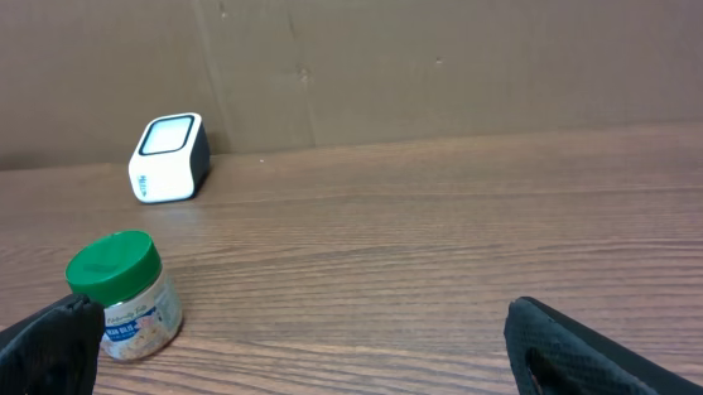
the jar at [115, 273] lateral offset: Left 14.3 centimetres.
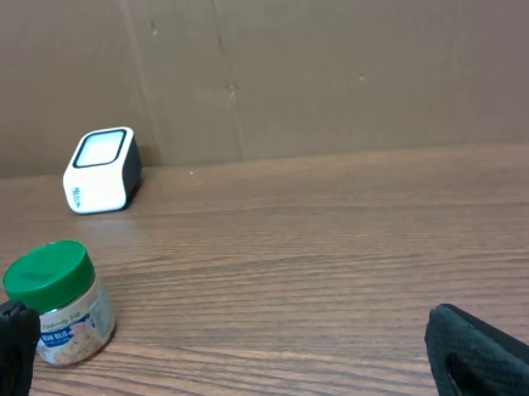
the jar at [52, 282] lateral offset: Left 14.1 centimetres.
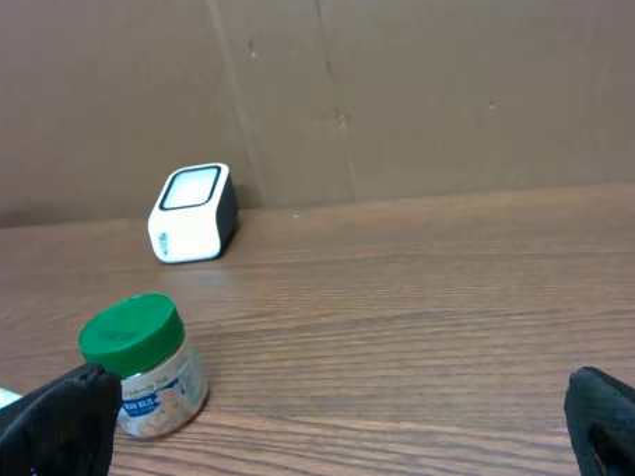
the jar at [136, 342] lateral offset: Left 14.1 centimetres.
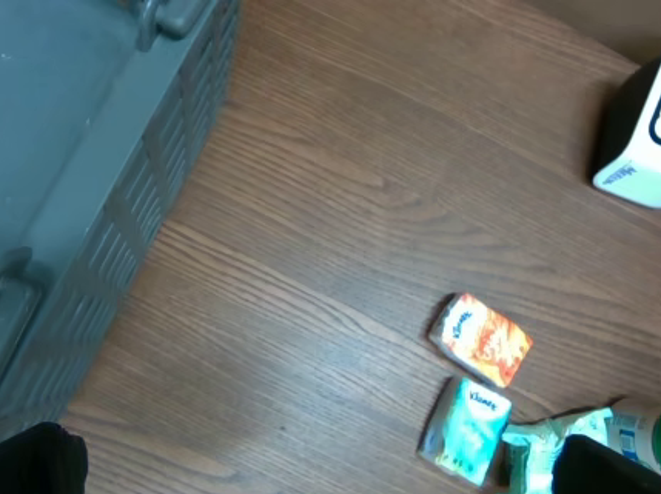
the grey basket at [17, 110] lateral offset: Left 23.8 centimetres.
